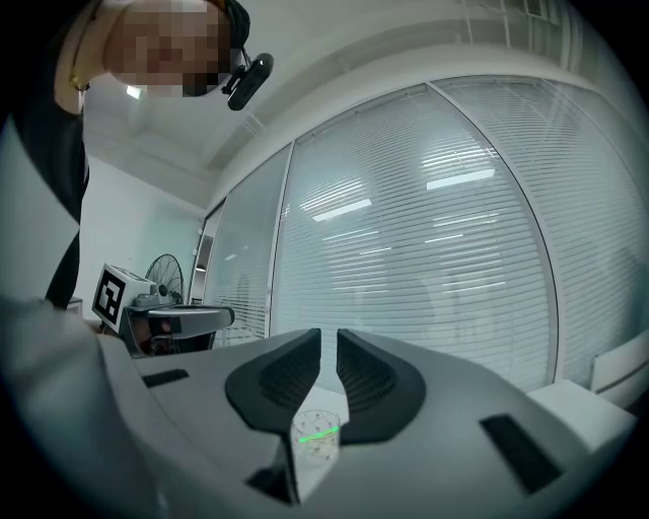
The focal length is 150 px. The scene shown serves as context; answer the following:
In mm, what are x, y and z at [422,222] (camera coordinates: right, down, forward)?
(322, -117, 460)

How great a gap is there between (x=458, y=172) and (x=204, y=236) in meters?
2.821

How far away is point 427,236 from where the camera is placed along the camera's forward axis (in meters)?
0.442

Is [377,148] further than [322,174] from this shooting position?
No

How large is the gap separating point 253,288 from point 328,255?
0.498 metres

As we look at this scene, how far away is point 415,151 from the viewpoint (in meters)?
0.526

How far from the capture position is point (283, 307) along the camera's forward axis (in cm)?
67.3

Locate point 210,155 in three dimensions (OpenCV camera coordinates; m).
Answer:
(-1.950, -1.710, 1.922)

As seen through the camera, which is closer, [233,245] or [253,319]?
[253,319]

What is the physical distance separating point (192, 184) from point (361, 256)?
307.6 cm

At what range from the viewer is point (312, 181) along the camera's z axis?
80.4cm

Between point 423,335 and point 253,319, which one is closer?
point 423,335

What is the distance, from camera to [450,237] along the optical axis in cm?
40.0

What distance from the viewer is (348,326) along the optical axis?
503 millimetres

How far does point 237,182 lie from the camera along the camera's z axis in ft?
4.791

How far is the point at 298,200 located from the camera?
81.9cm

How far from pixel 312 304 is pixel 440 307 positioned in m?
0.451
